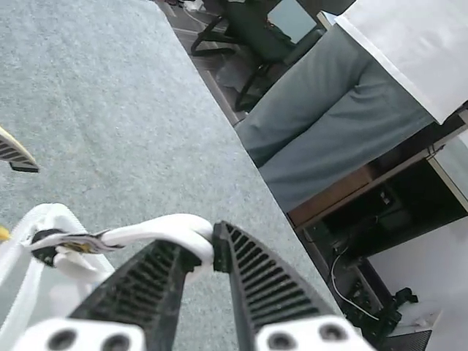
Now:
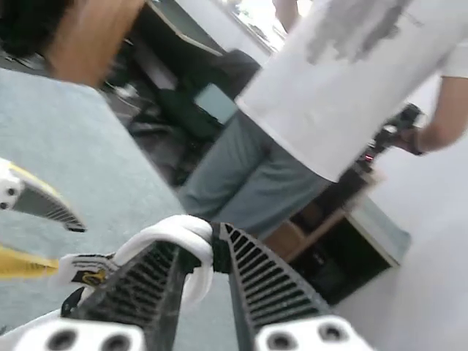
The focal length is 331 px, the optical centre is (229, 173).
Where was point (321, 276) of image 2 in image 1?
[386, 217]
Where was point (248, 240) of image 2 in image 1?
on the gripper
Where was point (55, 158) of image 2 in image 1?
[112, 83]
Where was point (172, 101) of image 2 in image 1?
[241, 15]
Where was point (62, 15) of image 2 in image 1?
out of view
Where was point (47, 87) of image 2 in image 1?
[104, 1]
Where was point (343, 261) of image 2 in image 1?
[414, 205]
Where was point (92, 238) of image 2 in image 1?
[147, 173]
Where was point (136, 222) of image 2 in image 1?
[192, 157]
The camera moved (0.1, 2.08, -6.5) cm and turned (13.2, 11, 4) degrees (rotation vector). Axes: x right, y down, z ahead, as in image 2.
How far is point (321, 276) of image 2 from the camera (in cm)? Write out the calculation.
Match in image 1: (386, 217)
Lens distortion: small
Without the rotation = (386, 217) rotated by (-13.2, -11, -4) degrees = (325, 283)
Shift in y = 283 − 276 = 7 px, too small to triangulate
Depth by eye ≈ 178.3 cm
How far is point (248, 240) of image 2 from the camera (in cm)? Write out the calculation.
Match in image 1: it moves with the camera, so can't triangulate
Depth by eye ≈ 11.5 cm
